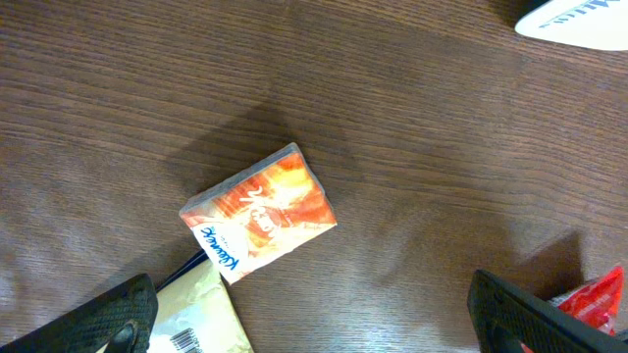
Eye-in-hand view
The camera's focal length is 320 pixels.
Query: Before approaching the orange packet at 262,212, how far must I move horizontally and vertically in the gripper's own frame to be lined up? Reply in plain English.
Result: You'd move 2.8 centimeters left and 2.1 centimeters down.
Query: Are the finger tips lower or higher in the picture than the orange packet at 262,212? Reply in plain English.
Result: The finger tips are lower in the picture.
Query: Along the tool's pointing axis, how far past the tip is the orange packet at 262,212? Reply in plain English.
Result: 7.6 centimeters ahead.
